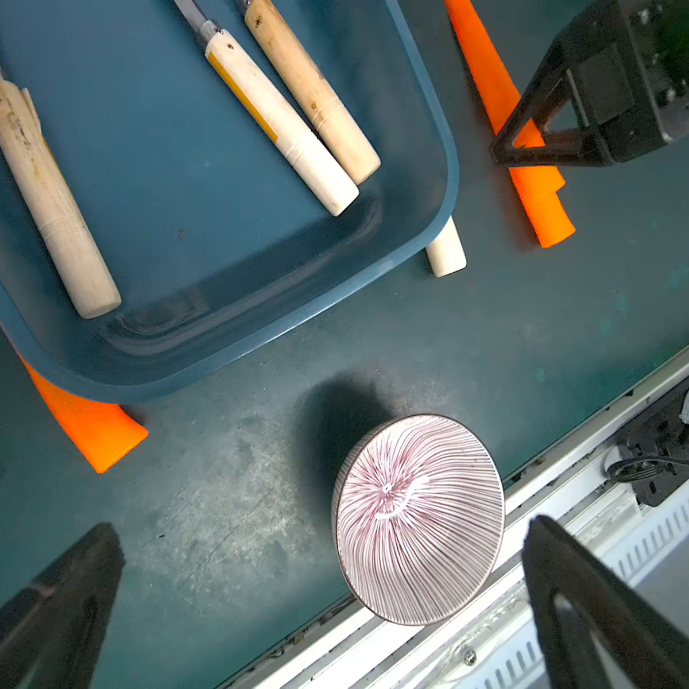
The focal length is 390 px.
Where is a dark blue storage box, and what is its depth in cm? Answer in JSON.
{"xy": [227, 252], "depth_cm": 25.6}
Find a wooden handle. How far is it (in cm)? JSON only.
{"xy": [12, 118], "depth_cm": 21.0}
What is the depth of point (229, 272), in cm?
25.6
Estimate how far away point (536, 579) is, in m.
0.088
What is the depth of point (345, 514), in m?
0.239
